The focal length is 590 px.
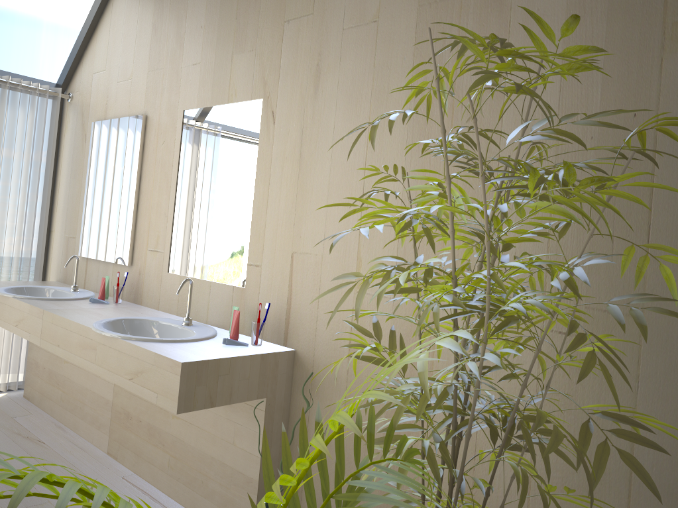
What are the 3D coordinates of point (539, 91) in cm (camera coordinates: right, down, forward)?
(60, -49, 175)

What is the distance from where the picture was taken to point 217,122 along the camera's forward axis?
9.39ft

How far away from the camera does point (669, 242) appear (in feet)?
4.92

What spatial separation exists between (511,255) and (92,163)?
2.91 meters

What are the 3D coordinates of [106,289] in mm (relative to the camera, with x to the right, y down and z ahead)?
(-1331, 200, 3376)

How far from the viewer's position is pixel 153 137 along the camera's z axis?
3267mm

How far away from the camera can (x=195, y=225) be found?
2.95 meters

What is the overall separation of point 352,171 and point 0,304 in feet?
7.30

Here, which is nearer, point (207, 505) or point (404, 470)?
point (404, 470)

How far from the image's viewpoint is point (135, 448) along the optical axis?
296 cm

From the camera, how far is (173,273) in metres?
3.05

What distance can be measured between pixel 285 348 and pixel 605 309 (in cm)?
127

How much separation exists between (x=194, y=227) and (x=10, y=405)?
192 cm

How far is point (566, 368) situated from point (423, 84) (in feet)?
2.95

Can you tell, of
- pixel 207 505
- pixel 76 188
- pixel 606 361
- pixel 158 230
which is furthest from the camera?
pixel 76 188

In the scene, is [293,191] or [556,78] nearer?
[556,78]

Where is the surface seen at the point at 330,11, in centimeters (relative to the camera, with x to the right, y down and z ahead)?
(-4, -100, 236)

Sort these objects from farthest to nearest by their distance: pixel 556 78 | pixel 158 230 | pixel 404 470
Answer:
pixel 158 230 > pixel 556 78 > pixel 404 470

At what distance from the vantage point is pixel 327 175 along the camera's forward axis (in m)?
2.34

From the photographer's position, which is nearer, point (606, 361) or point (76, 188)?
point (606, 361)

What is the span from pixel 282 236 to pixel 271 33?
934mm

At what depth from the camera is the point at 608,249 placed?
160 centimetres

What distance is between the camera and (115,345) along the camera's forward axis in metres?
2.34
